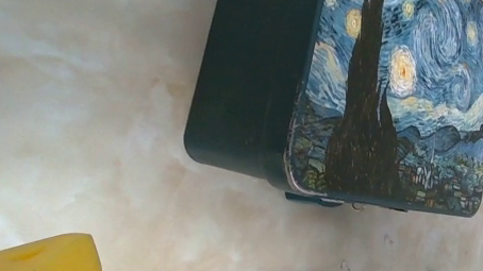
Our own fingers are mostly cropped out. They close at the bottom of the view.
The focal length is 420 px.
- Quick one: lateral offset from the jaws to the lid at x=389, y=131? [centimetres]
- Right by 3.6 centimeters
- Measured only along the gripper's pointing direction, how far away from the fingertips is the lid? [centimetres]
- Approximately 9.2 centimeters
